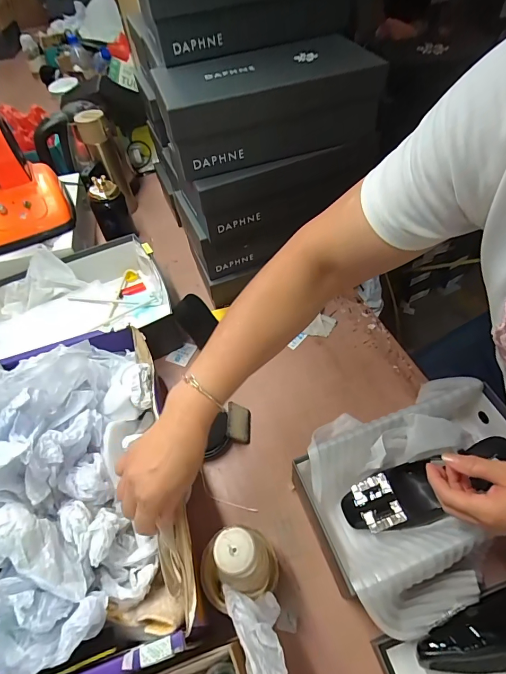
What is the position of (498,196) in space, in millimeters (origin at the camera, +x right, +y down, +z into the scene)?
(159, -91, 242)

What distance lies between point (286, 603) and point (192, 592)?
170mm

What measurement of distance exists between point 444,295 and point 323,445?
3.661 ft

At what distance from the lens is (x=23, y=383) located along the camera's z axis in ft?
1.378

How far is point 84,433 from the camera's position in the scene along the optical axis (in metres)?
0.450

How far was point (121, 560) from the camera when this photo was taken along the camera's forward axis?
40.6cm

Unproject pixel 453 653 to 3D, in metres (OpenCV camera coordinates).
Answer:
(0.205, 0.324, 0.385)

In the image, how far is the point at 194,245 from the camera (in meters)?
0.712

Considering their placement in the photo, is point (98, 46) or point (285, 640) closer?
point (285, 640)

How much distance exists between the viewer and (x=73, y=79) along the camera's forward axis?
3.426 ft

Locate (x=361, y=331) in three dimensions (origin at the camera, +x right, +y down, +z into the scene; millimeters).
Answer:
(204, -10, 706)

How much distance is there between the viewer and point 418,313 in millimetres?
1504

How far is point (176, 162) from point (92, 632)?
0.604m

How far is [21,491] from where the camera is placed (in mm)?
402

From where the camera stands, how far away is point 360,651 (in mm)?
439

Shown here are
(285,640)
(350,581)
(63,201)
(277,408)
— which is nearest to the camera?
(350,581)

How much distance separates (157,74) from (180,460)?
536mm

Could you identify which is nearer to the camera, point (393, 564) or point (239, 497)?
point (393, 564)

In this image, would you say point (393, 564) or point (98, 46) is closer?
point (393, 564)

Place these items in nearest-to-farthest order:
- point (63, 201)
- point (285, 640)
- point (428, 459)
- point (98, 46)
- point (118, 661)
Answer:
point (118, 661) → point (285, 640) → point (428, 459) → point (63, 201) → point (98, 46)

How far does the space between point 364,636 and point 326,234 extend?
467 millimetres

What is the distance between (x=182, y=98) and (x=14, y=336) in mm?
488

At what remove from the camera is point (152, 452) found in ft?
1.195
